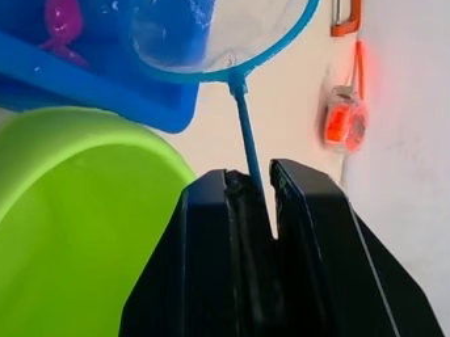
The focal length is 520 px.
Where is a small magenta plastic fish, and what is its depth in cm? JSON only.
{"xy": [63, 17], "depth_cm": 23.4}
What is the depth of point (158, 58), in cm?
18.3
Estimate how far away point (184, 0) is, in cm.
19.8
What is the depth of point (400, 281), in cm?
6.5
